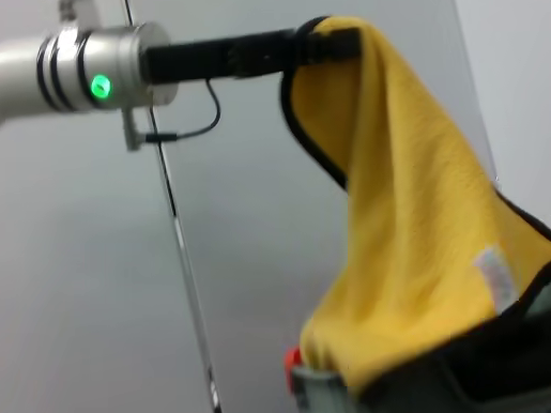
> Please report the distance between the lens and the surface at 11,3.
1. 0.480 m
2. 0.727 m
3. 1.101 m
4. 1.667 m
2
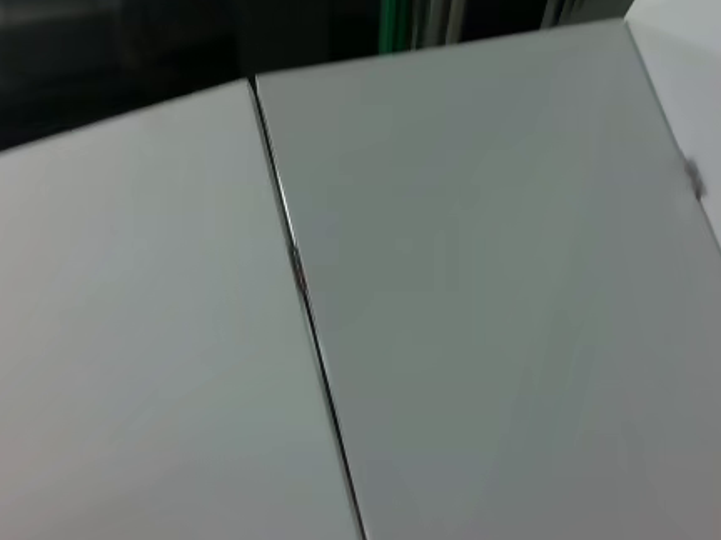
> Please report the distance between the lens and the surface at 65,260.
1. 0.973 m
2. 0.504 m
1
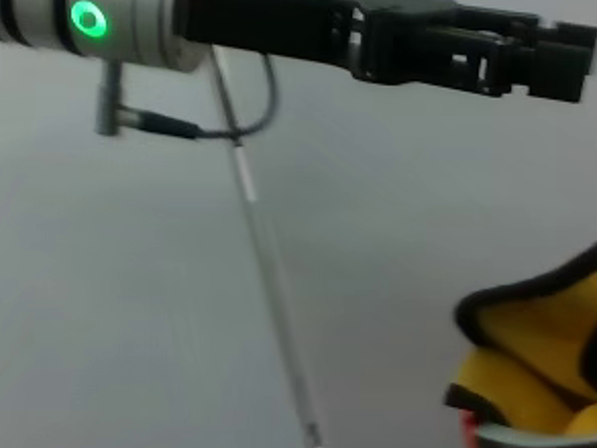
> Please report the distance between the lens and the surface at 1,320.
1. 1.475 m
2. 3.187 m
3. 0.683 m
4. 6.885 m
3
